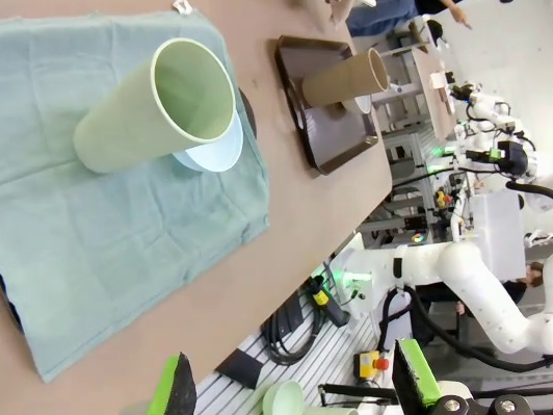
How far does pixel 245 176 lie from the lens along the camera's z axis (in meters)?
0.547

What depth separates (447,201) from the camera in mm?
2785

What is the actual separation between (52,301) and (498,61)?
5.291 m

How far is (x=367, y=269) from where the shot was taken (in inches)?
41.48

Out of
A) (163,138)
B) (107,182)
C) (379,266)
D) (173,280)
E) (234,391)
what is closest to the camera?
(163,138)

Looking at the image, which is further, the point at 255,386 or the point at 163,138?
the point at 255,386

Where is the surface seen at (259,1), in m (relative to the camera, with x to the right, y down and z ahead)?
(-0.034, -0.411, 0.674)

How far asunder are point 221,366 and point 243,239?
28.1cm

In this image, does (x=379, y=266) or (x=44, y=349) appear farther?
(x=379, y=266)

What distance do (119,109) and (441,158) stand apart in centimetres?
270.4

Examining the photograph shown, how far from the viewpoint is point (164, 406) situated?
0.100 meters

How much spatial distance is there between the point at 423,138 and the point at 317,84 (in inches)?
81.55

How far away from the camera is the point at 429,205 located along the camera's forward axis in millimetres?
2368

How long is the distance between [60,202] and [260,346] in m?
0.575

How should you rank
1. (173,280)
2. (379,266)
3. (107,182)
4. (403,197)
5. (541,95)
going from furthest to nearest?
1. (541,95)
2. (403,197)
3. (379,266)
4. (173,280)
5. (107,182)

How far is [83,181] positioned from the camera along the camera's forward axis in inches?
13.71

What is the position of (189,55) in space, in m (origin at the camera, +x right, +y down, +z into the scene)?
(-0.073, -0.130, 0.296)

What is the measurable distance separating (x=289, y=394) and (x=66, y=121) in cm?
70.5

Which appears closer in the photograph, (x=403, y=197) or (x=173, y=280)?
(x=173, y=280)

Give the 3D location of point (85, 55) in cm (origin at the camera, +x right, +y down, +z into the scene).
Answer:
(-20.9, -17.2, 35.8)

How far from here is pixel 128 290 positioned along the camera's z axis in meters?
0.367

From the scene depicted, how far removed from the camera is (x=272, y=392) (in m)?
0.738

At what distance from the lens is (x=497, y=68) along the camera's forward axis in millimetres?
4124
